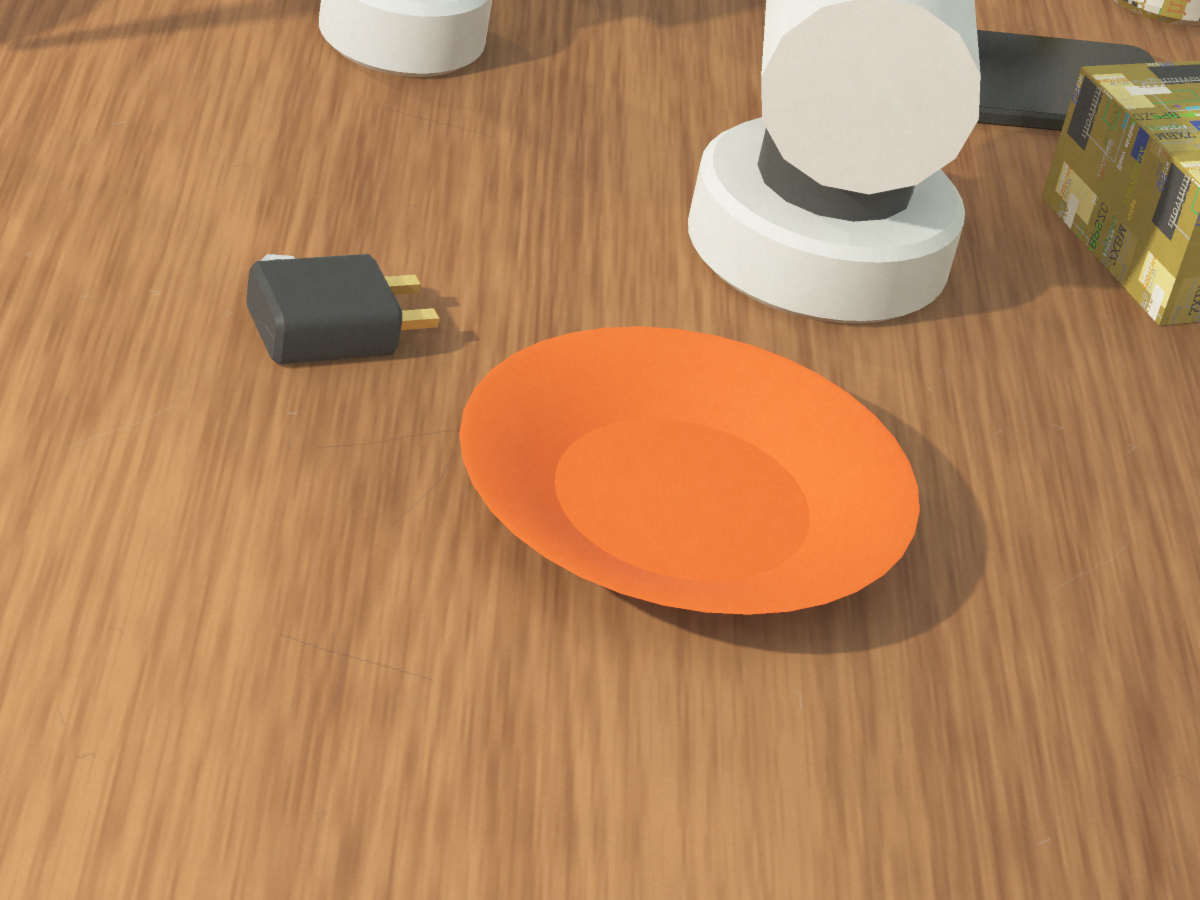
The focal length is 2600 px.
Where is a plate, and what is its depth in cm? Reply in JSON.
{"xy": [689, 470], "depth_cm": 90.3}
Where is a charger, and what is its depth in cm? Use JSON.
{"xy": [331, 308], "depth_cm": 91.4}
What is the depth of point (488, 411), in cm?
88.8
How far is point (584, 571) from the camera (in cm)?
82.4
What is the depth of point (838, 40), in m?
0.937
